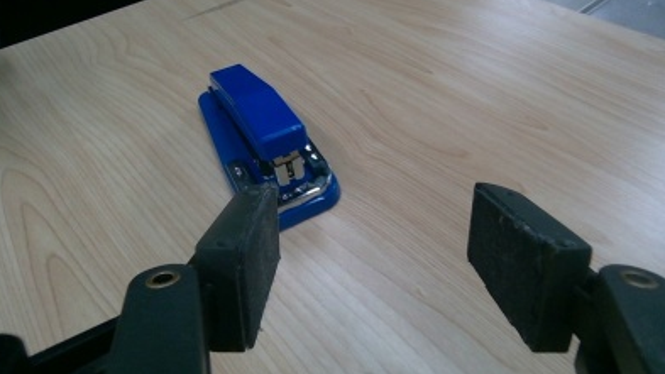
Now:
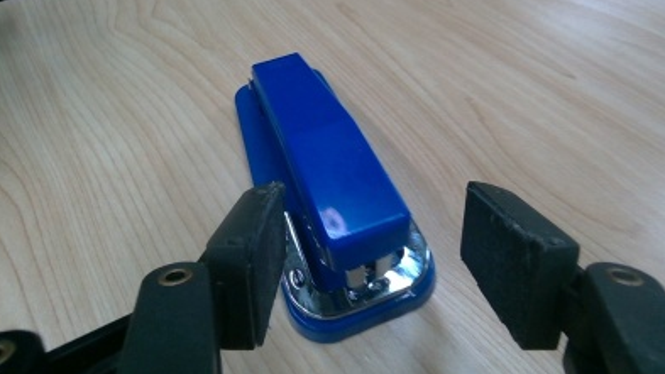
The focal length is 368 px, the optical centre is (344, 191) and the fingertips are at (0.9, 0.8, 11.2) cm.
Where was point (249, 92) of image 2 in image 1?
[209, 95]
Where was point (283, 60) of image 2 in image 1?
[231, 69]
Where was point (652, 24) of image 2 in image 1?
[486, 39]
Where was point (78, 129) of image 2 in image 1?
[79, 132]
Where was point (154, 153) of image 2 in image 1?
[141, 141]
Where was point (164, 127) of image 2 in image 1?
[146, 125]
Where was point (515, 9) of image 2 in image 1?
[394, 33]
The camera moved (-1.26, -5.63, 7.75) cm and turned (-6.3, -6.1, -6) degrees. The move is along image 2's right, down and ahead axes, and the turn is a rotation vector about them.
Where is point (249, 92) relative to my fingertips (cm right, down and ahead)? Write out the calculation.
Same point in image 1: (209, 95)
Lens distortion: small
Corrected for the turn = (209, 95) rotated by (6.3, 6.1, 6) degrees = (261, 42)
Shift in y = 42 − 92 = -50 px
Pixels from centre = 42 − 191 = -149 px
Depth = (focal length × move down − pixels from centre × move ahead) ÷ shift = (368 × (-5.63) − (-149) × 7.75) ÷ (-50) = (-2071.84 − (-1154.75)) ÷ (-50) = -917.09 ÷ (-50) = 18.3 cm
Right of the camera = (x − centre x) × depth ÷ focal length = (249 − 344) × 18.3 ÷ 368 = -4.7 cm
Down from the camera = (y − centre y) × depth ÷ focal length = (92 − 191) × 18.3 ÷ 368 = -4.9 cm
Offset = (right, down, depth) − fingertips = (-4.7, -4.9, 18.3) − (0.9, 0.8, 11.2) = (-5.6, -5.7, 7.1) cm
Would closing now pinch that exact spot? no
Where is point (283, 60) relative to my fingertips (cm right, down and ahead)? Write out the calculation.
Same point in image 1: (231, 69)
Lens distortion: small
Corrected for the turn = (231, 69) rotated by (6.3, 6.1, 6) degrees = (284, 16)
Shift in y = 16 − 60 = -44 px
Pixels from centre = 16 − 191 = -175 px
Depth = (focal length × move down − pixels from centre × move ahead) ÷ shift = (368 × (-5.63) − (-175) × 7.75) ÷ (-44) = (-2071.84 − (-1356.25)) ÷ (-44) = -715.59 ÷ (-44) = 16.3 cm
Right of the camera = (x − centre x) × depth ÷ focal length = (283 − 344) × 16.3 ÷ 368 = -2.7 cm
Down from the camera = (y − centre y) × depth ÷ focal length = (60 − 191) × 16.3 ÷ 368 = -5.8 cm
Offset = (right, down, depth) − fingertips = (-2.7, -5.8, 16.3) − (0.9, 0.8, 11.2) = (-3.6, -6.6, 5.1) cm
Would closing now pinch that exact spot? no
